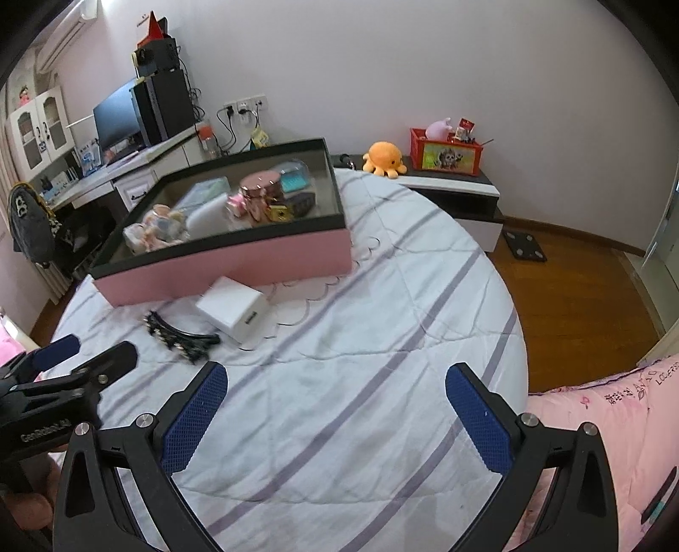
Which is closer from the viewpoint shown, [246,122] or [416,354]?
[416,354]

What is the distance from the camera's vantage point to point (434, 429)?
0.133 m

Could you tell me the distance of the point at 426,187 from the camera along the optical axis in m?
0.977

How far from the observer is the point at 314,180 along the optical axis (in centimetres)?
35.9

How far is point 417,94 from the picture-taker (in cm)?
96.9

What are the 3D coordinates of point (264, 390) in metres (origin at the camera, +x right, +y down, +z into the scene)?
(-0.047, 0.066, 0.162)

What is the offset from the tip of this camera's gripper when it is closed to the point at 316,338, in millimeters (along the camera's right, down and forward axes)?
(-14, -2, 57)

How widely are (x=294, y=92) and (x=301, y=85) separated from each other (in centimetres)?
4.9

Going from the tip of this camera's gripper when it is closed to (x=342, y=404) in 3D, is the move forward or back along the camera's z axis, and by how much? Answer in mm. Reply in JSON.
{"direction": "forward", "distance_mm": 22}

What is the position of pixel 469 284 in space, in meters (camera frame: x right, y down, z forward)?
(0.117, -0.006, 0.206)

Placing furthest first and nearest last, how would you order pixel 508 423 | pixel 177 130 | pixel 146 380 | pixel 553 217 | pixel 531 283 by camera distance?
1. pixel 553 217
2. pixel 531 283
3. pixel 177 130
4. pixel 146 380
5. pixel 508 423

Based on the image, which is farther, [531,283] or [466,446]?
[531,283]

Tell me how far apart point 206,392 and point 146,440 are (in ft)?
0.120

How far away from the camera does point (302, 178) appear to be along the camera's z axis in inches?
13.19

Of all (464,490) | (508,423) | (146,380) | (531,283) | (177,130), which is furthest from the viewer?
(531,283)

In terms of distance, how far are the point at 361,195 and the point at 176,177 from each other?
0.303 metres

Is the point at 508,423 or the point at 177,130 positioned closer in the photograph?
the point at 508,423

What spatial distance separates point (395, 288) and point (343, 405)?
10.4cm

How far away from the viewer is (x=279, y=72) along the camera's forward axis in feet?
3.075

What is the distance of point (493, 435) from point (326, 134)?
142.1cm

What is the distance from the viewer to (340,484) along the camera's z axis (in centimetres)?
11.7

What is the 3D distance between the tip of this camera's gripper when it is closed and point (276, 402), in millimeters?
58

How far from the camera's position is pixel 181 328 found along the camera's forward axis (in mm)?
202

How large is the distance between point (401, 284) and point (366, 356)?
7.2 cm

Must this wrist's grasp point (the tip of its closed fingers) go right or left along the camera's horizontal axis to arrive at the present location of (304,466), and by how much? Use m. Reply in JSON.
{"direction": "left", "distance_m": 0.018}

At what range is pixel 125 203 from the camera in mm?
940

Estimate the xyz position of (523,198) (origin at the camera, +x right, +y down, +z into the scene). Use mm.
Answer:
(1179, -582, 1250)
